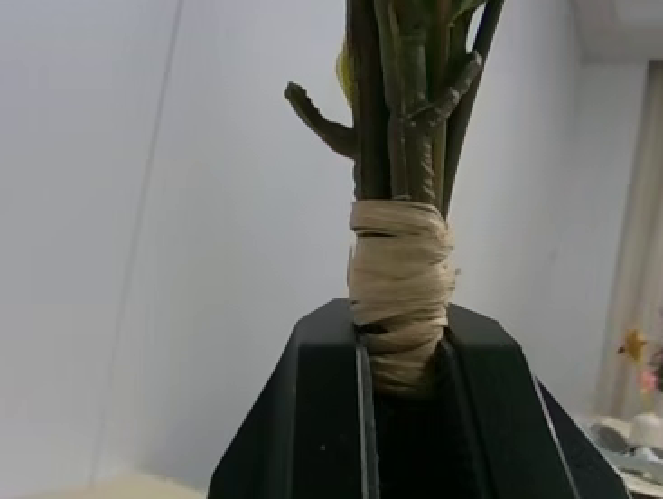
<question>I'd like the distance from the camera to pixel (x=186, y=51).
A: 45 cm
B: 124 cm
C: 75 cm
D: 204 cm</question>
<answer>C</answer>
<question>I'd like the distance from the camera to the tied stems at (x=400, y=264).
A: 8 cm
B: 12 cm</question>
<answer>A</answer>
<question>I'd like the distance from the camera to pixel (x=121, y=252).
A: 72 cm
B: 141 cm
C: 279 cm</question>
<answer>A</answer>
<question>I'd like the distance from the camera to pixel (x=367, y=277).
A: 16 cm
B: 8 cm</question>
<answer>B</answer>
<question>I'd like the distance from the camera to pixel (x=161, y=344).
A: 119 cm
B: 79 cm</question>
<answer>B</answer>
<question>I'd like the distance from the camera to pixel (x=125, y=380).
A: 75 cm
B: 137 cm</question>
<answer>A</answer>
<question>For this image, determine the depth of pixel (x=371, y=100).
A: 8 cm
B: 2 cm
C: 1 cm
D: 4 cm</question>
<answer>A</answer>
